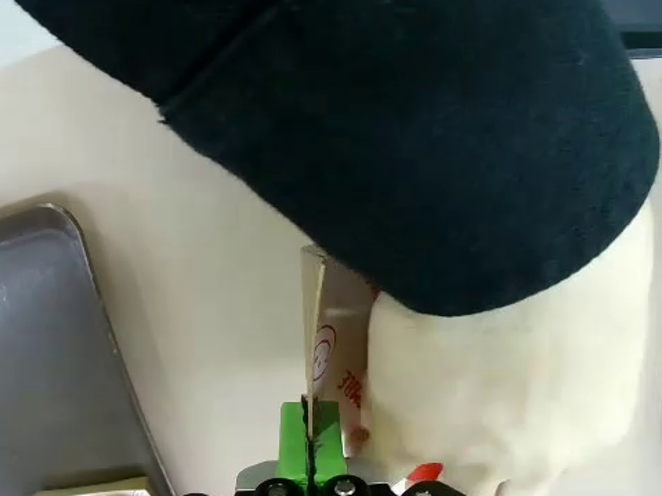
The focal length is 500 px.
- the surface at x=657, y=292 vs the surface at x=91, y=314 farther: surface at x=657, y=292
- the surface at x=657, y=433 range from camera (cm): 42.4
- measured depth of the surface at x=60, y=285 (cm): 31.9
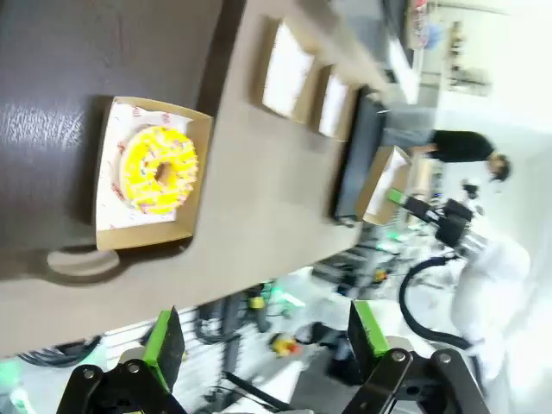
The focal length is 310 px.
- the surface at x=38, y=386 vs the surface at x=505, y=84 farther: surface at x=505, y=84
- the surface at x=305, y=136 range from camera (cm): 60.4
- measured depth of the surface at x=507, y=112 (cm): 268.7
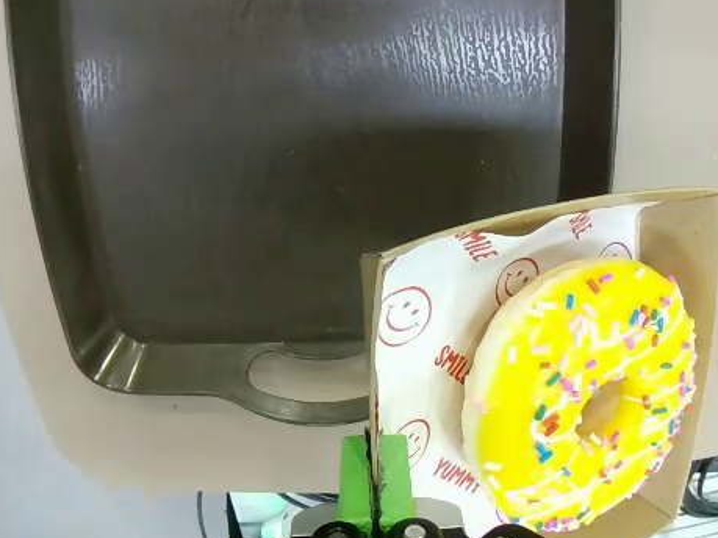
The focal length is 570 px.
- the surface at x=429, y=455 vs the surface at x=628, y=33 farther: surface at x=628, y=33
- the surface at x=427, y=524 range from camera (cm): 9.9
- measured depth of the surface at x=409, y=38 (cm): 24.7
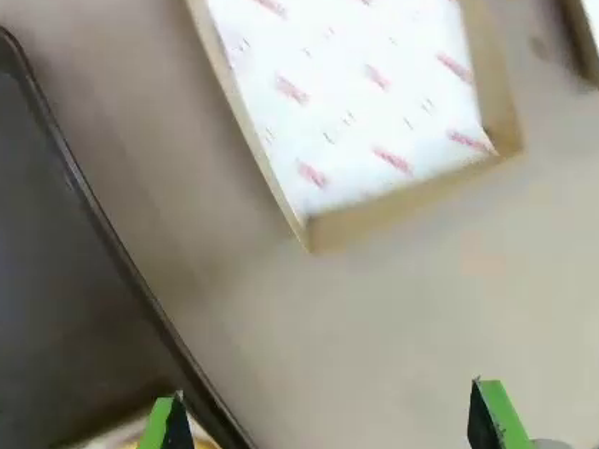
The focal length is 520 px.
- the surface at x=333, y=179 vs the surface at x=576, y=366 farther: surface at x=576, y=366
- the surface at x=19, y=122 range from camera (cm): 23.4
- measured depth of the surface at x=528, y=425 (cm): 35.7
